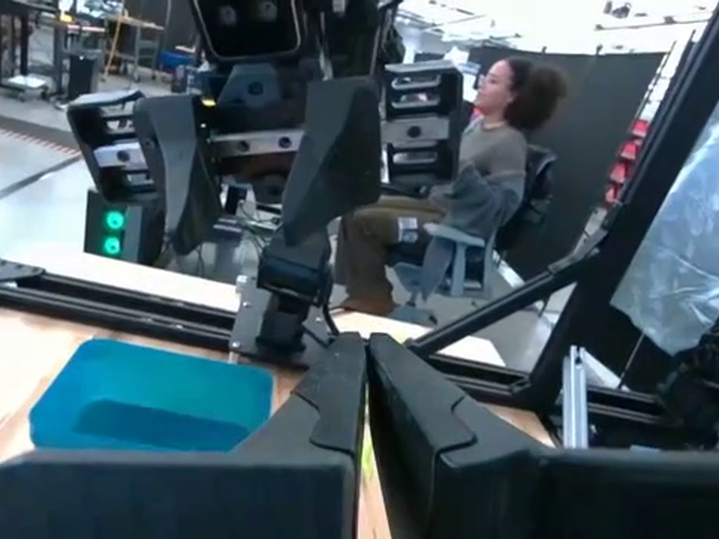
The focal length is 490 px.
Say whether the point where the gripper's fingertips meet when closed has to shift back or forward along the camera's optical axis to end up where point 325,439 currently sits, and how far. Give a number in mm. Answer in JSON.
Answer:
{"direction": "back", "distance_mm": 49}

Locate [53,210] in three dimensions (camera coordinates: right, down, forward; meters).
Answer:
(-1.879, -0.363, 2.830)

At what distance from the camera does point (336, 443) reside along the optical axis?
0.059 m

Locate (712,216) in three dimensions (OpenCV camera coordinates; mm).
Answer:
(1503, -227, 2173)

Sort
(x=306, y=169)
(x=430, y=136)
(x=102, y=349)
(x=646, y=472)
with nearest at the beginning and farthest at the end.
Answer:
(x=646, y=472) < (x=306, y=169) < (x=430, y=136) < (x=102, y=349)

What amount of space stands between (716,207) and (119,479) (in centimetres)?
263.3

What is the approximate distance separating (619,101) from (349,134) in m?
3.548

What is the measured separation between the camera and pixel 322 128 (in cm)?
20.0

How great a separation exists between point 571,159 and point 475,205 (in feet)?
7.160

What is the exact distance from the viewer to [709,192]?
2.205 metres

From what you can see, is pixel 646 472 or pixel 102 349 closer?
pixel 646 472

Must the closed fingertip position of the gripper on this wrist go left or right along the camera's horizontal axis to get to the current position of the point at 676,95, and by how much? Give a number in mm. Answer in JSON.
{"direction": "right", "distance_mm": 330}

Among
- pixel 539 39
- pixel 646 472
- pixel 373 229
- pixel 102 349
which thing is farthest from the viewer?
pixel 539 39

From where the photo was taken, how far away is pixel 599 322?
2.068ft

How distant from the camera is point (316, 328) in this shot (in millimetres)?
635

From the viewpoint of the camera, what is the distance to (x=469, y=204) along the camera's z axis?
1.693 metres

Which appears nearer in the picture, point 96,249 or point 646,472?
point 646,472

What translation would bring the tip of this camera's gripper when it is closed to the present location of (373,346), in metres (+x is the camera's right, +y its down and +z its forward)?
(0.001, -0.005, -0.014)

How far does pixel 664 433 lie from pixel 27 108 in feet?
18.704

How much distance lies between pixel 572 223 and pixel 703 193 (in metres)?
1.194

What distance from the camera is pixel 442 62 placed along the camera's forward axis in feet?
0.718

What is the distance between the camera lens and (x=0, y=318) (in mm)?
530

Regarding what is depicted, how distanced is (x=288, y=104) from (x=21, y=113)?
5.481 m

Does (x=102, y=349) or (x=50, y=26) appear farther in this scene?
(x=50, y=26)

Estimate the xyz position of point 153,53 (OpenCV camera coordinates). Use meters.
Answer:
(-2.236, -2.350, 5.099)

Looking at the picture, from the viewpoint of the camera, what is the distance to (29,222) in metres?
2.610

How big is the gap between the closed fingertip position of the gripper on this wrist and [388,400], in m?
0.029
